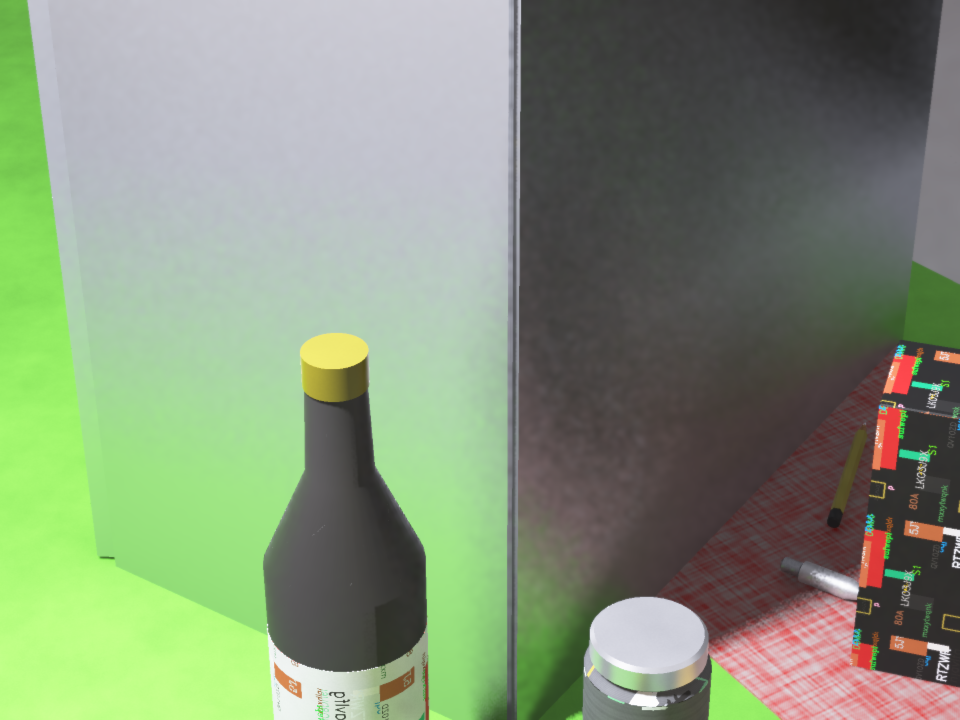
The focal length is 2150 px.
camera depth of pixel (255, 453) = 118 cm
the bottle located at (344, 564) vs the pencil located at (847, 477) nearer camera = The bottle
range to the plug located at (821, 578) = 127 cm
